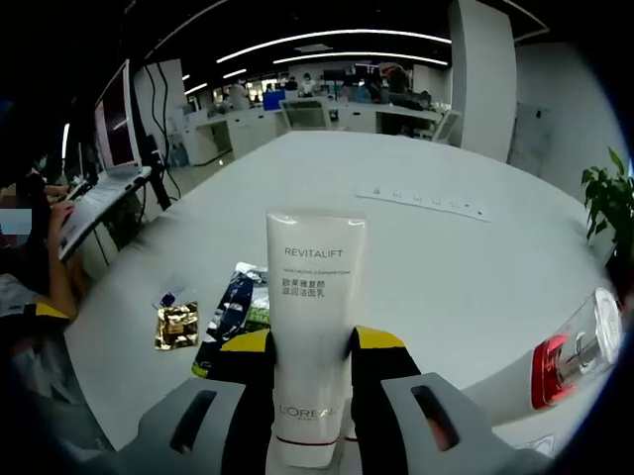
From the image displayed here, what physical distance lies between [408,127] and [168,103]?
4.579 meters

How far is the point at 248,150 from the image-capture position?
2.577 meters

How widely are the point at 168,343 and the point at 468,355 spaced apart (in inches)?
13.18

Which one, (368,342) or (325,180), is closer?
(368,342)

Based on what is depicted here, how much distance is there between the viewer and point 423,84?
4299mm

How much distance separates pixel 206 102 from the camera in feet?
14.226

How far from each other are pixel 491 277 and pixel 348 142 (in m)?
0.673

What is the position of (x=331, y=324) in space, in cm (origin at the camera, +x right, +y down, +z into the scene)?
(0.9, 4.0, 9.3)

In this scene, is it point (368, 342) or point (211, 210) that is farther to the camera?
point (211, 210)

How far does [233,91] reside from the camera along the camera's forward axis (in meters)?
3.409

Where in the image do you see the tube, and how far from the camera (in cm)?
[312,327], 9.2 cm

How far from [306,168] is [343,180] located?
4.83 inches

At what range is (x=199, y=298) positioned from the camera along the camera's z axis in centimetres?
23.8

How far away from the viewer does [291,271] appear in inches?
3.65

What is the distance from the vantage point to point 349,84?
440.1 cm

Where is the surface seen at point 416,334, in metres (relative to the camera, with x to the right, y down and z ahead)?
(0.107, 0.100, 0.182)

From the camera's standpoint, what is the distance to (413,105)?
6.978 ft

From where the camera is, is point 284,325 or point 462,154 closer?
point 284,325
